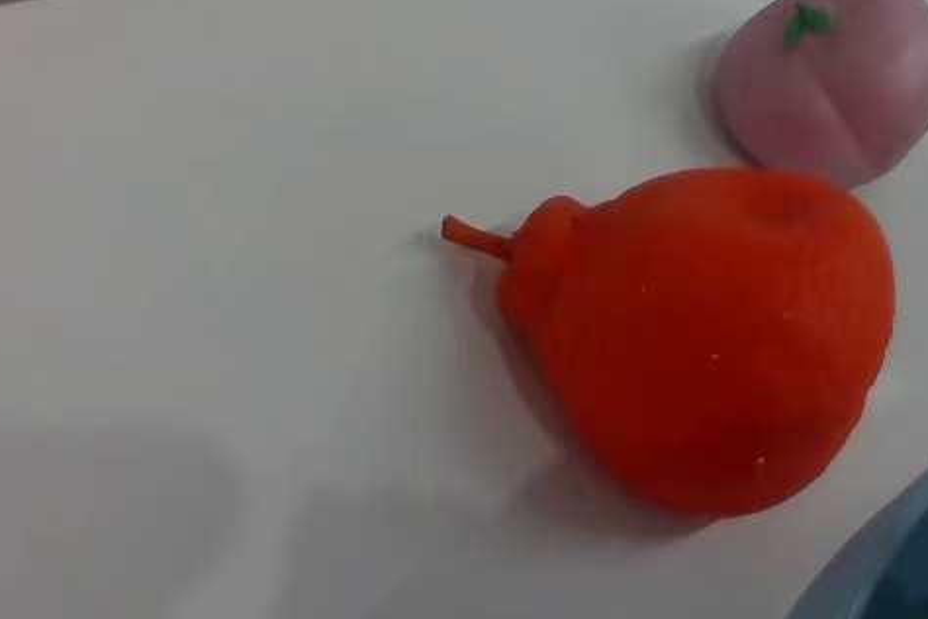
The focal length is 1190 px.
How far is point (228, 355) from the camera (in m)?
0.273
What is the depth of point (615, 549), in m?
0.275
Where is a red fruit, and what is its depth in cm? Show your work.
Location: (701, 314)
Opposite edges: (545, 375), (891, 307)
Apparent size = sqrt((891 - 545)**2 + (375 - 307)**2) = 353 px
True size ~ 7.5 cm
Distance from the camera = focal length * true size / apparent size = 1190 * 7.5 / 353 = 25.3 cm
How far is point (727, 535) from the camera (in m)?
0.286
